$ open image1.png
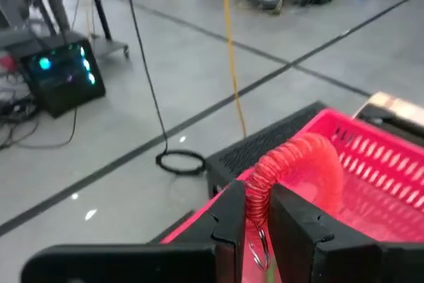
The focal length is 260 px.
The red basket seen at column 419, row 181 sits 7 inches from the gripper's fingertips.
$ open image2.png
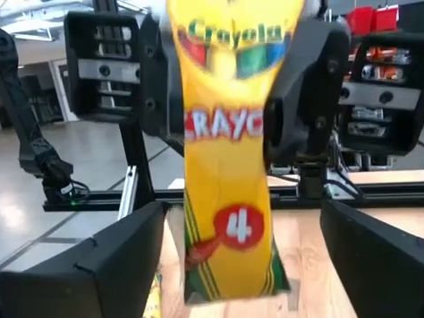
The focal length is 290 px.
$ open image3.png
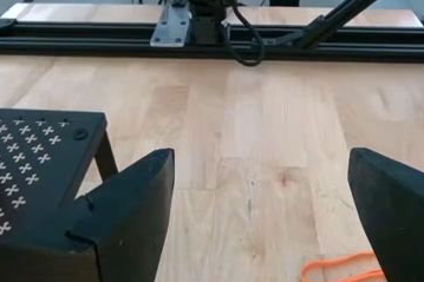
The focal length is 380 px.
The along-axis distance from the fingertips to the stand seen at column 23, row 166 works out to 4 inches.
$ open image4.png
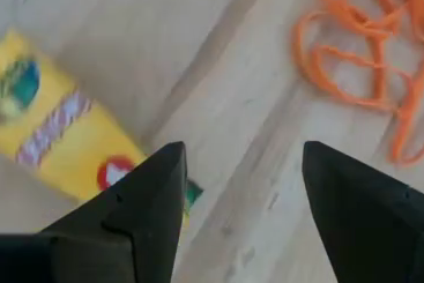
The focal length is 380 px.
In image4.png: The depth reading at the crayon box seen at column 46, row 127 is 5 inches.
